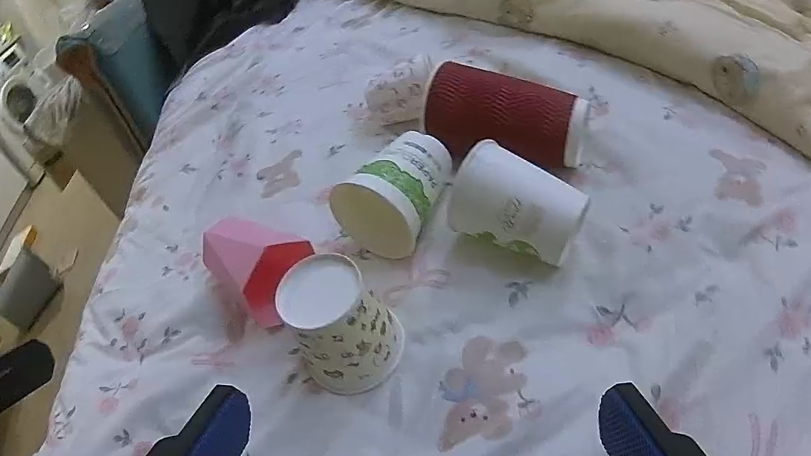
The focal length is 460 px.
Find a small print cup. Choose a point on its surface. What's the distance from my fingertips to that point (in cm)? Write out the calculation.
Where the fingertips would meet: pixel (427, 388), depth ≈ 12.9 cm
Small print cup: pixel (349, 336), depth ≈ 24.6 cm
Forward = object depth - fingertip depth = 24.6 - 12.9 = 11.7 cm
Right of the fingertips ≈ -4.1 cm
Down from the fingertips ≈ 0.4 cm
Straight-line distance = √(forward² + right² + down²) = √(11.7² + (-4.1)² + 0.4²) = 12.4 cm
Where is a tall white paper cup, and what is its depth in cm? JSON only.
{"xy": [382, 206], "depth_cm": 30.1}
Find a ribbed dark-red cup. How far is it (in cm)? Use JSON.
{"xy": [539, 122], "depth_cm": 32.8}
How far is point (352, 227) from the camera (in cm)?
33.5
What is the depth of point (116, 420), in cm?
27.5
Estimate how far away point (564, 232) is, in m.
0.269
